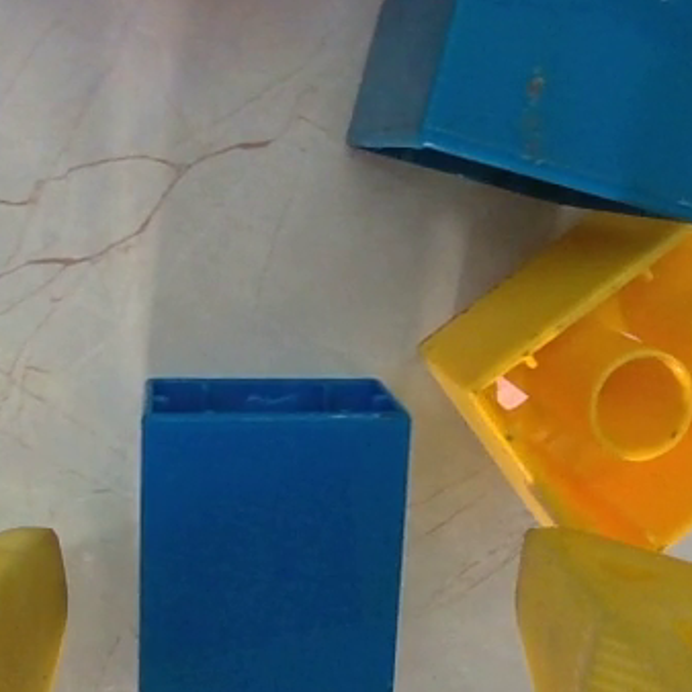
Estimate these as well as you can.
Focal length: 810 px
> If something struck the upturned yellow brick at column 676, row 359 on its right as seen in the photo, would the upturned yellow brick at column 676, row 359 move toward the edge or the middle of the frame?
the middle
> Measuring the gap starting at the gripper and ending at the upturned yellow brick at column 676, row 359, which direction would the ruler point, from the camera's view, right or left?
right
